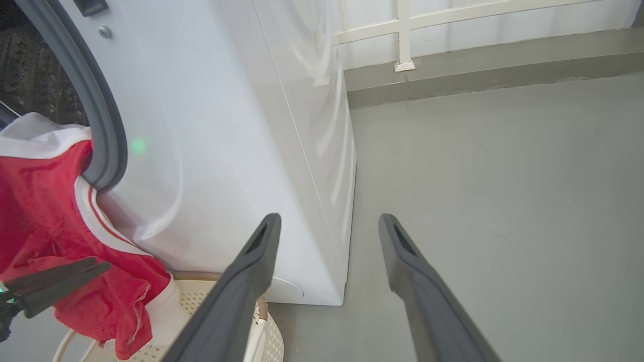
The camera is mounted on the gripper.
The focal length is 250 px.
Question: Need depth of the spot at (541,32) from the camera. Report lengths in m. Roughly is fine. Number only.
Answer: 0.91

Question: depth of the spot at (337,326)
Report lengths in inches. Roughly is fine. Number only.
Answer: 17

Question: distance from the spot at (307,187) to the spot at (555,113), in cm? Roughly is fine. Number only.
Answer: 85

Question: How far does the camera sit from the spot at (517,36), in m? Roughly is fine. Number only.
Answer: 0.94

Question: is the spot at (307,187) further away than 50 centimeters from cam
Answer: no

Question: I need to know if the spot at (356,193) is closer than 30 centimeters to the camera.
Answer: no

